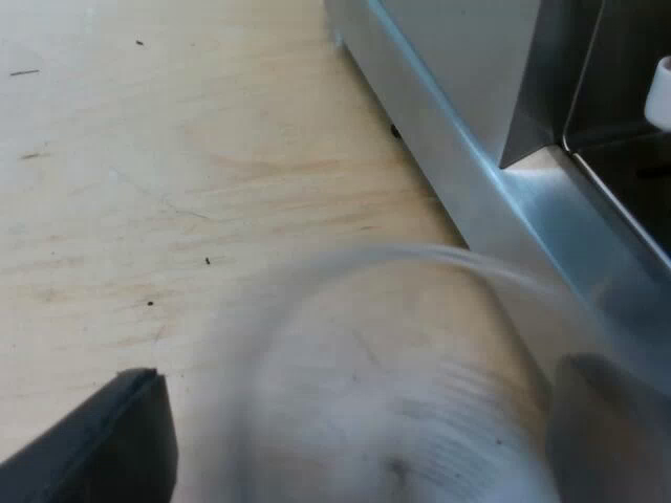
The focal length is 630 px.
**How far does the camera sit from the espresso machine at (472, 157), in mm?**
Approximately 200 mm.

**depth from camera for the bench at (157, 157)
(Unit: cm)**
Roughly 26.2 cm from the viewpoint.

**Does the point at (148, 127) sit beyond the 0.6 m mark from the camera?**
no

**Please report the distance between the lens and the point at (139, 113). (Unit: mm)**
The depth is 279 mm.

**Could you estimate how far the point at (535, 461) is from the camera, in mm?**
Somewhere near 185 mm.

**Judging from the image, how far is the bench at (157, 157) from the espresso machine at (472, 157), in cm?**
approx 13.2 cm

